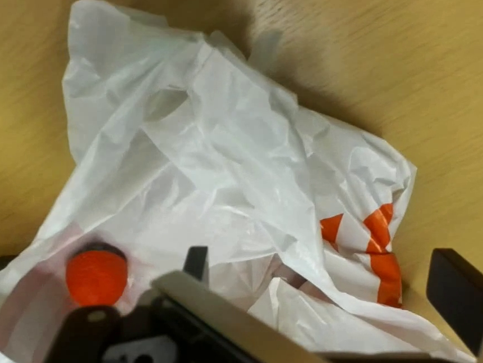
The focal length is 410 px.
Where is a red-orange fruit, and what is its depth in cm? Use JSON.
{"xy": [96, 278], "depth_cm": 29.9}
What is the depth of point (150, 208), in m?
0.304
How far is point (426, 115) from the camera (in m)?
0.289
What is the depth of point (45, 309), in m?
0.283
